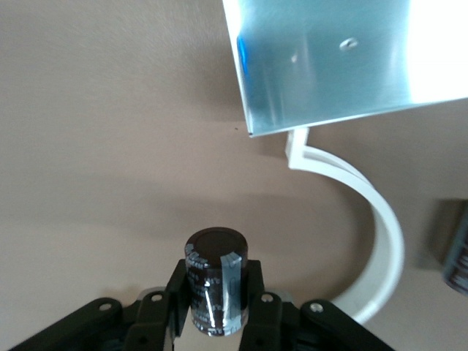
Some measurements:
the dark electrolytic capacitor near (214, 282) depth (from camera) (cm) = 12.3
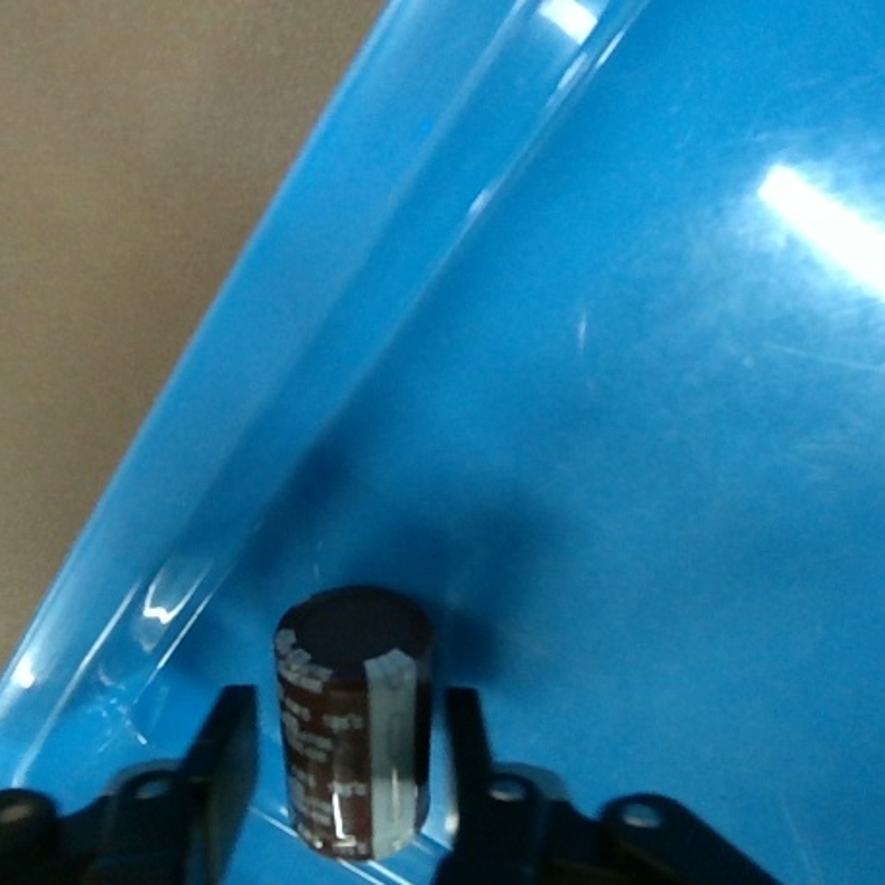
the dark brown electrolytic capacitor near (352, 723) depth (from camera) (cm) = 12.4
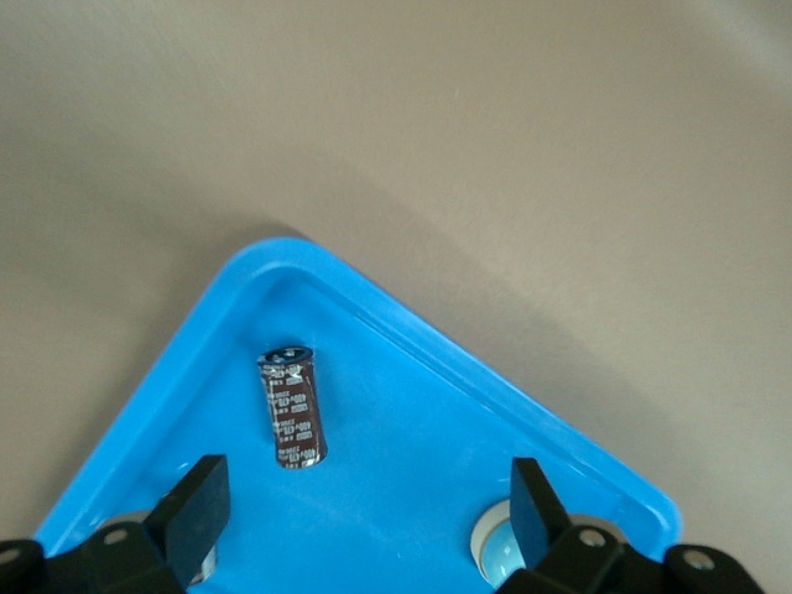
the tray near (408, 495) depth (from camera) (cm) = 30.2
